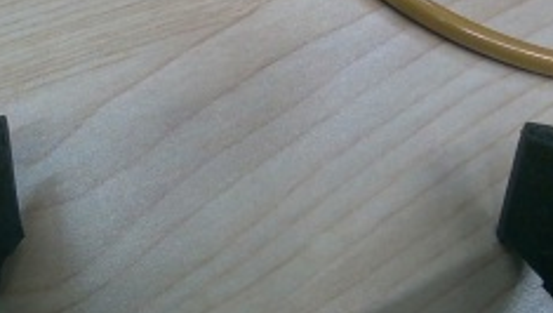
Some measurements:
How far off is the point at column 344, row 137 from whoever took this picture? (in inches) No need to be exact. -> Its depth is about 4 in.
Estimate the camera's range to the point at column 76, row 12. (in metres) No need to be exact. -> 0.11 m.
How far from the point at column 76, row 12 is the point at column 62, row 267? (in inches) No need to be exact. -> Best guess: 2 in.
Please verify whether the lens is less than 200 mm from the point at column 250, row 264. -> yes
